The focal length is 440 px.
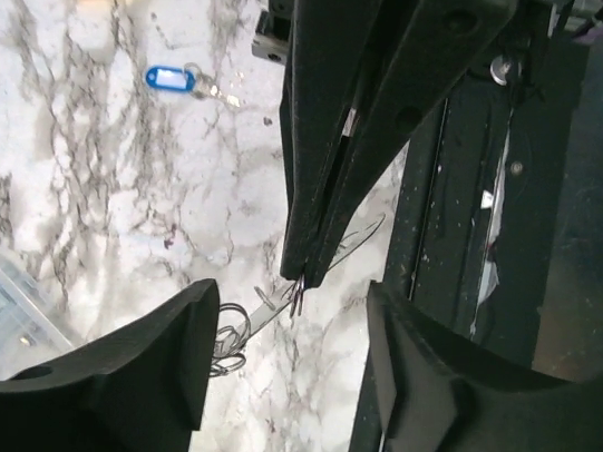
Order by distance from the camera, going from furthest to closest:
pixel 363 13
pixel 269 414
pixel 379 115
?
1. pixel 269 414
2. pixel 379 115
3. pixel 363 13

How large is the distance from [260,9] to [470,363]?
439 mm

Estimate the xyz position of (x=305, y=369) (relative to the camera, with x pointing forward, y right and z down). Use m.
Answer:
(0.411, 0.004, 0.136)

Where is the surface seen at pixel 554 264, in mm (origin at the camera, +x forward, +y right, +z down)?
(412, 244, 37)

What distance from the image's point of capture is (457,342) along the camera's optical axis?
9.0cm

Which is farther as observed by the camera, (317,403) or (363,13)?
(317,403)

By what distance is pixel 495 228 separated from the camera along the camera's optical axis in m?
0.416

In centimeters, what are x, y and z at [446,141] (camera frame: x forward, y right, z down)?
(42.6, 14.2, -8.2)

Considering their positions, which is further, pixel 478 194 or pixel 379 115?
pixel 478 194

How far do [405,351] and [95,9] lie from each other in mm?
481

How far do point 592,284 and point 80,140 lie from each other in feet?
1.692

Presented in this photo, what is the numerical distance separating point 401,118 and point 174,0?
0.398 m

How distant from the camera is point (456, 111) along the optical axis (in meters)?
0.427

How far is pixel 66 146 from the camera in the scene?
43.1cm

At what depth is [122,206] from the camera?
1.396 feet

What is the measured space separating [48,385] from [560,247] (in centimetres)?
45.3

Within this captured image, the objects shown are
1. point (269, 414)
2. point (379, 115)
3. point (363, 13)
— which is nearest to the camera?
point (363, 13)

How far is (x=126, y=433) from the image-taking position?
75mm

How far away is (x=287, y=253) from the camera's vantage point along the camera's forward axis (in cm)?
16.7

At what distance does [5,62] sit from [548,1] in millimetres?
494

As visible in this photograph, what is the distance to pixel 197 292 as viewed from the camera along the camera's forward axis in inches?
5.10

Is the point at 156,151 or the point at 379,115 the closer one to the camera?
the point at 379,115

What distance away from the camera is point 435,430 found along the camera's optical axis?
0.070 meters
